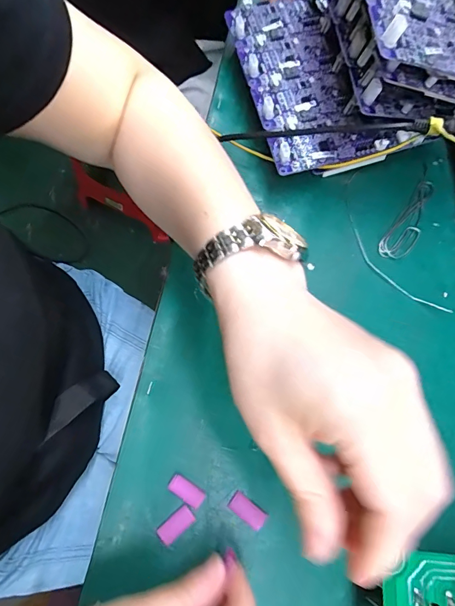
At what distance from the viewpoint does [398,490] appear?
0.141 metres

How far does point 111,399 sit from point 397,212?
0.338 meters

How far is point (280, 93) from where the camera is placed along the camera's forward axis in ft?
1.154

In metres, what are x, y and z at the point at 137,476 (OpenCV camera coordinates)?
(-0.063, 0.121, 0.261)

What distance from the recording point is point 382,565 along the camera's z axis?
149mm

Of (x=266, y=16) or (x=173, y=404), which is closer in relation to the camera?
(x=173, y=404)

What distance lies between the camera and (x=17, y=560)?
0.364m

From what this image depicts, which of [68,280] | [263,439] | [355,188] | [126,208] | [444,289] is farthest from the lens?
[126,208]

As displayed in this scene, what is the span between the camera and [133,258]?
122.2cm

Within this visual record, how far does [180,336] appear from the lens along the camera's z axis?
30.3 centimetres

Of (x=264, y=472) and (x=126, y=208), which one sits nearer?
(x=264, y=472)

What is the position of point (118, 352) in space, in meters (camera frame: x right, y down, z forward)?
(-0.127, 0.058, 0.440)

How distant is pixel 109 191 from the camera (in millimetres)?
1096

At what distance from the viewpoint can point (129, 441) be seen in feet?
0.881

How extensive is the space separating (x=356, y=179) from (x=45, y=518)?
0.433 metres

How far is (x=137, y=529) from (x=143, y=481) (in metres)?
0.030

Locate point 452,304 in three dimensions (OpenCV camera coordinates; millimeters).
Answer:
(176, 2, 323)

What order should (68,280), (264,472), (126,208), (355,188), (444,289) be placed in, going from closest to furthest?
(264,472) < (444,289) < (355,188) < (68,280) < (126,208)

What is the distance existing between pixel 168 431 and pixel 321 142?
0.260m

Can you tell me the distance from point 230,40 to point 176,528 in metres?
0.421

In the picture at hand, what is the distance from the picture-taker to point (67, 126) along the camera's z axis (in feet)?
0.870

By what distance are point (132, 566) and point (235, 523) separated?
0.239 feet

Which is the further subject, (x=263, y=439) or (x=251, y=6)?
(x=251, y=6)
